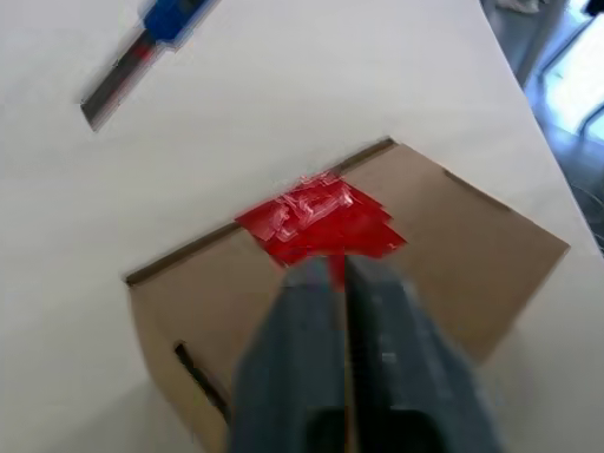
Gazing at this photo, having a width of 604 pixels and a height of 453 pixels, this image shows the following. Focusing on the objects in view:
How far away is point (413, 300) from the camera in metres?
0.076

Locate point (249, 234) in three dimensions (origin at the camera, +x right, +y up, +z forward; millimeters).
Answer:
(-18, -3, 163)

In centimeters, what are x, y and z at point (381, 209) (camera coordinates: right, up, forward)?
(3.0, 0.6, 17.9)

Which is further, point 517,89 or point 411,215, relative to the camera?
point 517,89

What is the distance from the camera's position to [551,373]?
0.634 ft

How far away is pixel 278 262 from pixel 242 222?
2.4cm

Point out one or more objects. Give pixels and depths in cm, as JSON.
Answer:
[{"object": "red tape", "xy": [326, 218], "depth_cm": 17.2}]

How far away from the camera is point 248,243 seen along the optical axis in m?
0.159

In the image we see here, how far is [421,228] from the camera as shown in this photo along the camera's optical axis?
0.173m

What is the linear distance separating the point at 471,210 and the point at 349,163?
0.180ft

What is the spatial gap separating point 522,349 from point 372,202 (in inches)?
3.73

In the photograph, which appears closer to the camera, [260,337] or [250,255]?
[260,337]

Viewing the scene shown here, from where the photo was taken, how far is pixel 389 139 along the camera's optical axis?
0.222m

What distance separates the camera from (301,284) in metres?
0.078

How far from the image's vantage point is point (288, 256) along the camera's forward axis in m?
0.155

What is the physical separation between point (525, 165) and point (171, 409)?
0.848ft

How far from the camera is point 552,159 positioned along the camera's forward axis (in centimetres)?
30.9

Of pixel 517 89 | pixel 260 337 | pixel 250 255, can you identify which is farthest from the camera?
pixel 517 89
